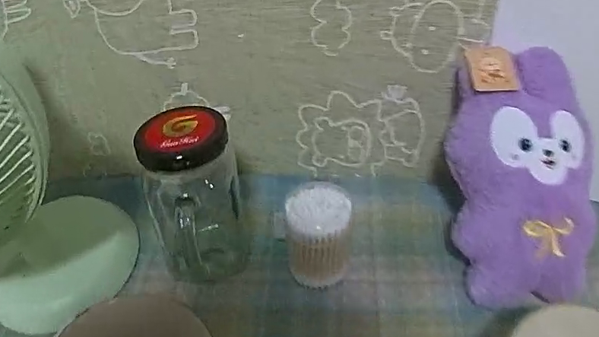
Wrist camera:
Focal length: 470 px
Q1. Which is the shorter object by length in real life, the purple plush or the jar?
A1. jar

Q2. Which side of the image would the purple plush move toward on its way to the jar, the left or the right?
A2. left

